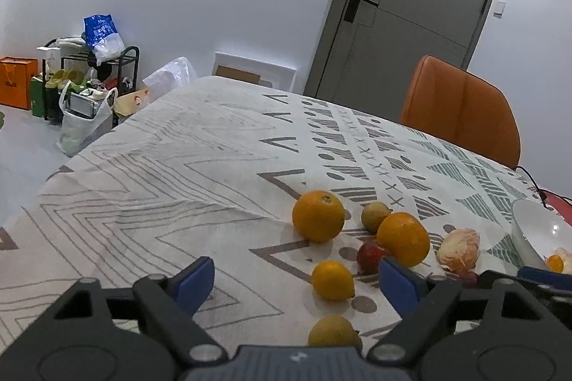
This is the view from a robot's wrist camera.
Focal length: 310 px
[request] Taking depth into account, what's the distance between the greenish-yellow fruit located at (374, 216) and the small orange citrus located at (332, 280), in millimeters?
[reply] About 89 millimeters, straight-line.
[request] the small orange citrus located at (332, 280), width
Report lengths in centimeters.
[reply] Around 2.7 centimeters across.
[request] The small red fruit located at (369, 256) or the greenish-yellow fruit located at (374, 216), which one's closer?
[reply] The small red fruit, by the look of it.
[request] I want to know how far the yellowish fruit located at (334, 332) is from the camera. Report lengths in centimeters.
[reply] 14.1 centimeters, roughly.
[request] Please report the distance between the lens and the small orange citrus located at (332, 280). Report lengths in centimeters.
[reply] It's roughly 17.9 centimeters from the lens.
